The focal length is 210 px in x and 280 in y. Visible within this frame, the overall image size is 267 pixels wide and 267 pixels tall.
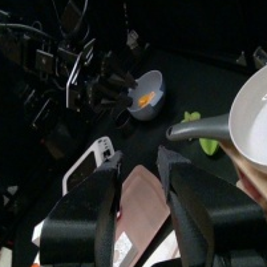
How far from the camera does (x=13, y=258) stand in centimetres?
68.4

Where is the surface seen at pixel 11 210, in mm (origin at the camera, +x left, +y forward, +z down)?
(505, 850, 239)

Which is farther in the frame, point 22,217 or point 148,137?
point 22,217

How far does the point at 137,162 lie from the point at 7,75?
553 millimetres

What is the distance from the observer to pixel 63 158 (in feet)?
2.537

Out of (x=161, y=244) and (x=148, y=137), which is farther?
(x=148, y=137)

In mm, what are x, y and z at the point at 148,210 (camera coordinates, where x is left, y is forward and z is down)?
(-31, 445, 123)

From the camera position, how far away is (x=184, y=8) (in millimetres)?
579

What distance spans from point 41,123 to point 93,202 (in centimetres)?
67.2

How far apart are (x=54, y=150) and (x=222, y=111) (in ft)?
1.830

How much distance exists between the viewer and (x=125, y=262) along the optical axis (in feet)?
1.305

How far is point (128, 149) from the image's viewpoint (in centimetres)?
61.5

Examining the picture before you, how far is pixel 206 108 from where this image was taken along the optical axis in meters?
0.504

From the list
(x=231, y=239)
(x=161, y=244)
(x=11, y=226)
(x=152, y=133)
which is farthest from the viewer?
(x=11, y=226)

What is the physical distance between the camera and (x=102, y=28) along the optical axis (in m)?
0.839

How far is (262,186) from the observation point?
183mm

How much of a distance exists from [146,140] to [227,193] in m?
0.497
